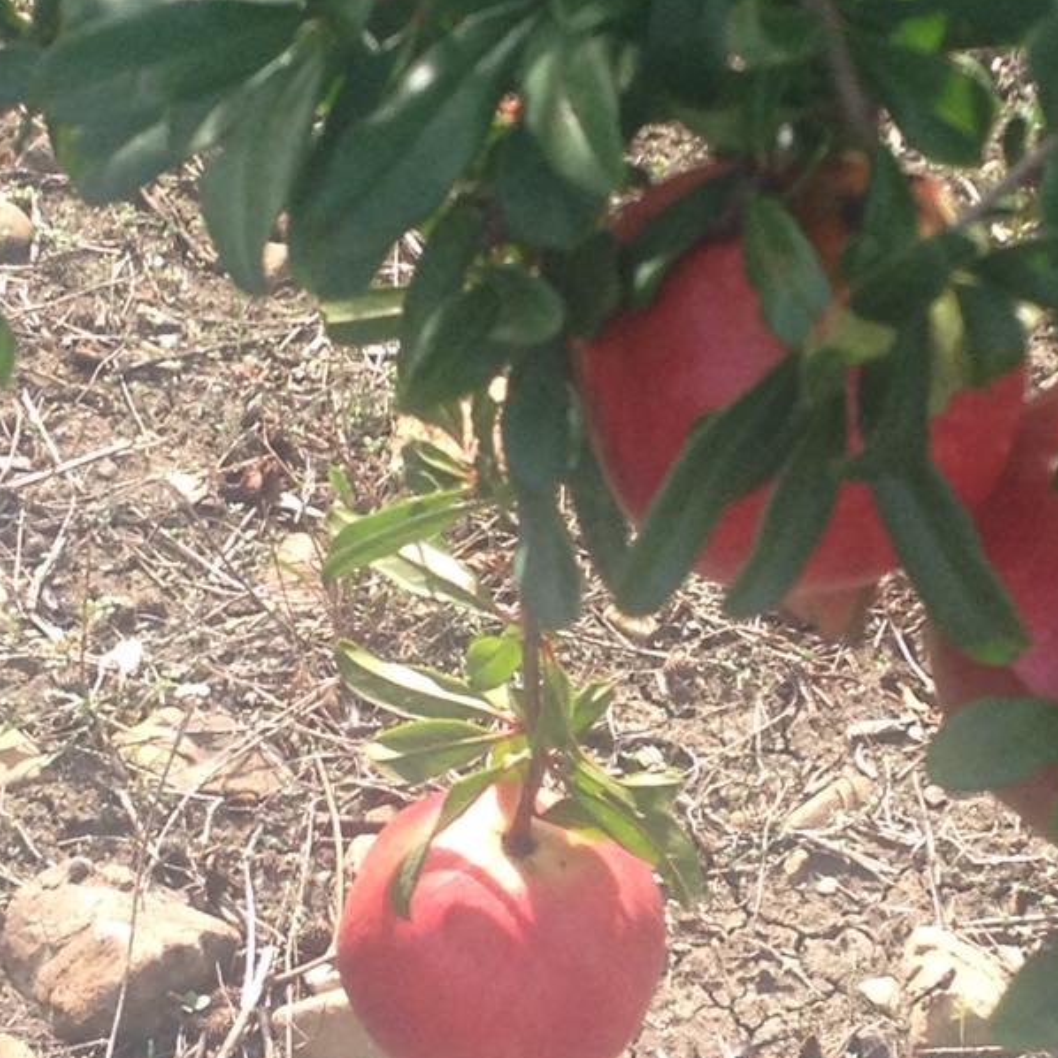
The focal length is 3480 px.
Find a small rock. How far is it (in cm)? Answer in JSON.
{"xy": [108, 949], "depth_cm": 124.9}
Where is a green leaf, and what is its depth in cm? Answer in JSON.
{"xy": [406, 151], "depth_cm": 56.7}
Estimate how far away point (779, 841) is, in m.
1.336
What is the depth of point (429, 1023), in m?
0.890
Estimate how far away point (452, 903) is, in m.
0.878
